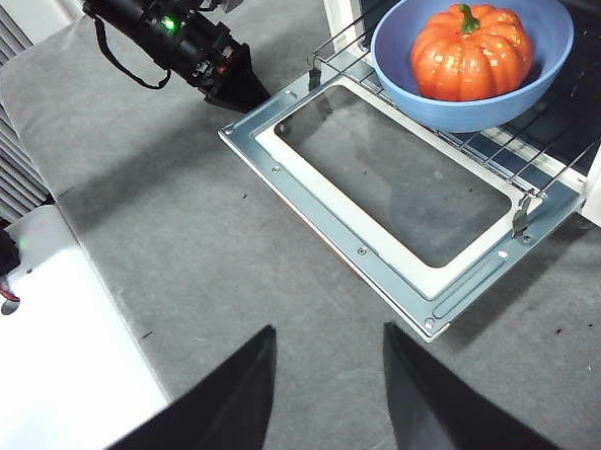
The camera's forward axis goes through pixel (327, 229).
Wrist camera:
> What are the camera-frame x, y, z coordinates of the pumpkin, in millimetres? The axes are x right, y down, z forward.
(96, -116, 304)
